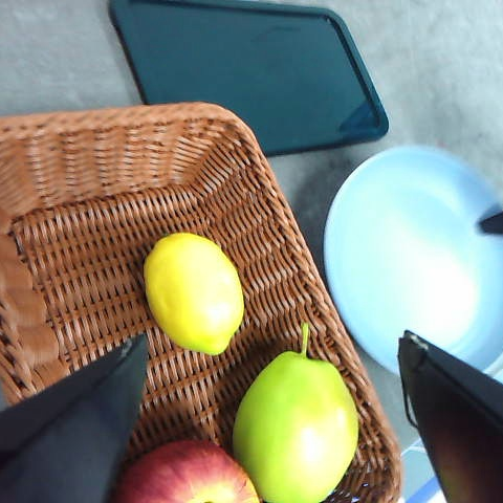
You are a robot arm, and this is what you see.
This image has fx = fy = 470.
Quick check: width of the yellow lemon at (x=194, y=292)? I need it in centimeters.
5.7cm
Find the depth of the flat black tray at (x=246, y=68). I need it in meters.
0.441m
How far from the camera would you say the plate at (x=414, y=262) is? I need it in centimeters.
47.3cm
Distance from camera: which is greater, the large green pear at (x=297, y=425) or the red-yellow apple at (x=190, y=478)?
the large green pear
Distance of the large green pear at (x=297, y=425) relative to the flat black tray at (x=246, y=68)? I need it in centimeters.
32.2cm
